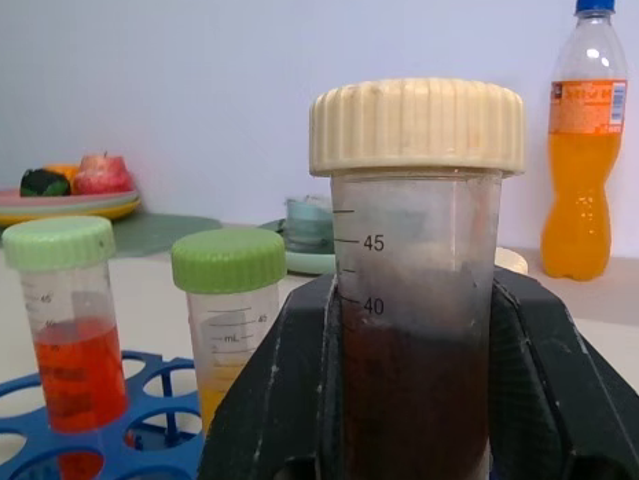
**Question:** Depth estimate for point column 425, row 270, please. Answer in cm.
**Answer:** Approximately 7.6 cm

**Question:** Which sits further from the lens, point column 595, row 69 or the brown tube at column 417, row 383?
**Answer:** Point column 595, row 69

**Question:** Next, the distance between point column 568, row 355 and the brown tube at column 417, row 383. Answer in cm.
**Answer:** Approximately 2.2 cm

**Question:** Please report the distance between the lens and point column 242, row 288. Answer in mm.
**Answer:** Approximately 167 mm

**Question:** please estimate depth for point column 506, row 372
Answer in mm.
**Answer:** Approximately 75 mm

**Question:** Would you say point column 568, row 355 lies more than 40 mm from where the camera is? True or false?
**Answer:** True

